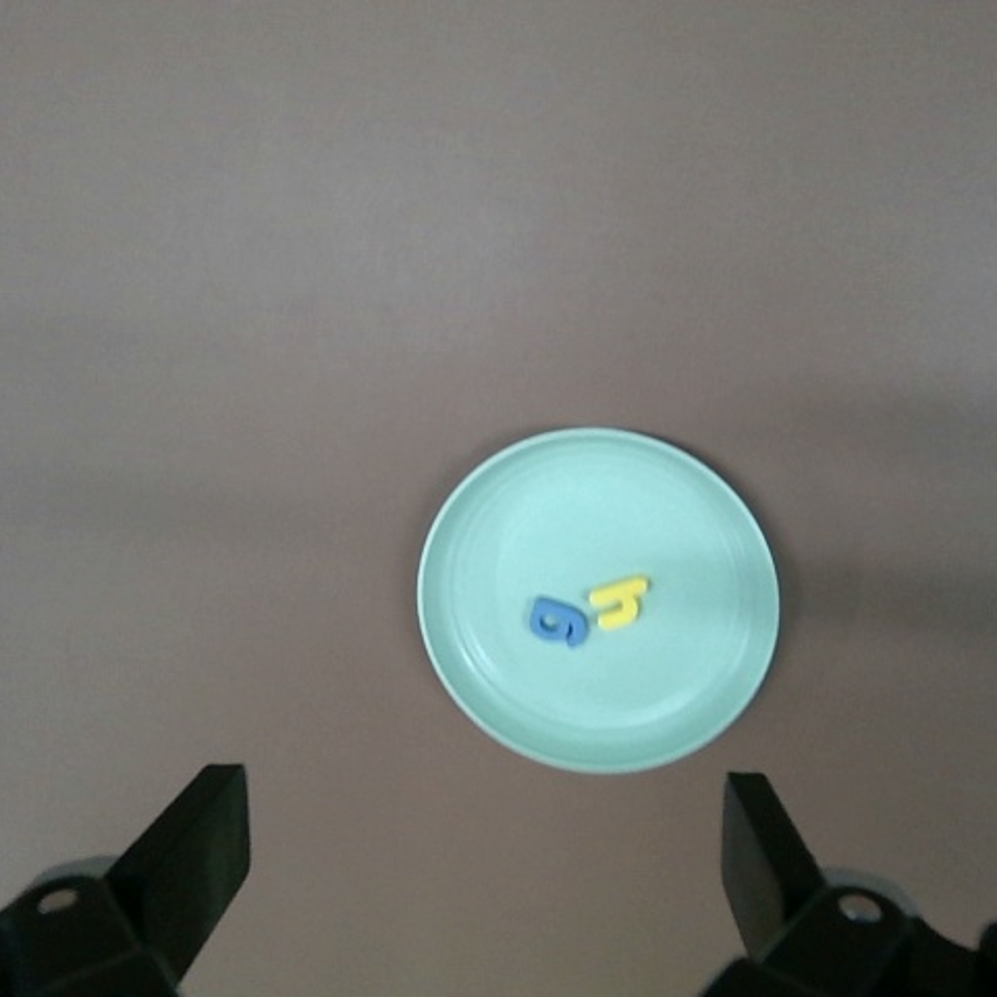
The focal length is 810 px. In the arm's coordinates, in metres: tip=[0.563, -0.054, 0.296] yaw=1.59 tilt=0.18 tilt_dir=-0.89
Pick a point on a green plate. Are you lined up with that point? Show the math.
Green plate: pixel (576, 509)
Spot straight below the gripper: (595, 514)
Error right in the picture ≈ -0.010 m
Error up in the picture ≈ 0.002 m
Picture right, in the arm's axes = (cos(yaw), sin(yaw)) = (cos(1.59), sin(1.59)) = (-0.019, 1.000)
Picture up, in the arm's axes = (-sin(yaw), cos(yaw)) = (-1.000, -0.019)
Move = error right · picture right + error up · picture up = -0.010 · (-0.019, 1.000) + 0.002 · (-1.000, -0.019) = (-0.002, -0.010) m
Goal = tip + move = (0.563, -0.054) + (-0.002, -0.010) = (0.561, -0.064) m
Length of the move = √((-0.002)² + (-0.010)²) = 0.010 m
Lined up (within 0.02 m)? 0.010 < 0.02, so yes
